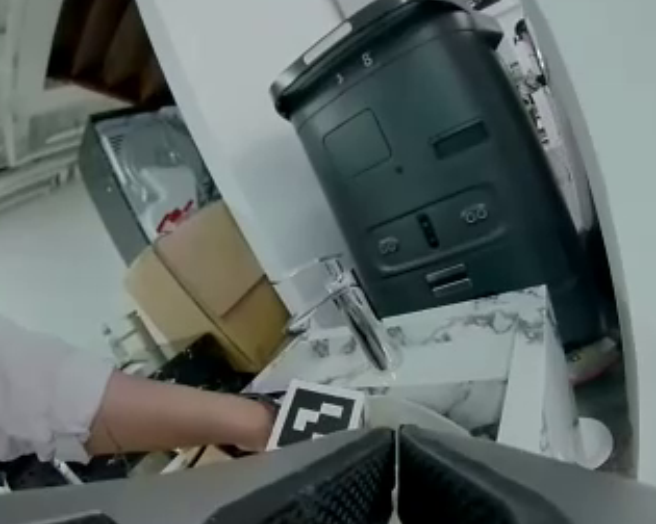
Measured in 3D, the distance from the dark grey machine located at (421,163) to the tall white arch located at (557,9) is 462 mm.
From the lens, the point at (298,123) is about 820 mm away.
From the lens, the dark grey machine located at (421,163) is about 654 mm away.
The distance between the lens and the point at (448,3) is 511 mm.
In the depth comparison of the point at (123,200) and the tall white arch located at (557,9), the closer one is the tall white arch located at (557,9).
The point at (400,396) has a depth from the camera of 372 mm.
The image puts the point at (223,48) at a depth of 947 mm.
